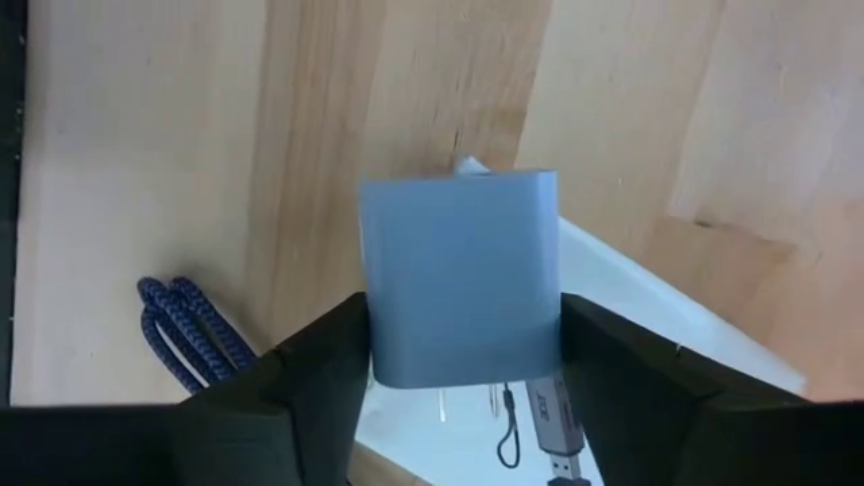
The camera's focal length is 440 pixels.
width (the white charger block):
4.0 centimetres
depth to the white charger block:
8.9 centimetres
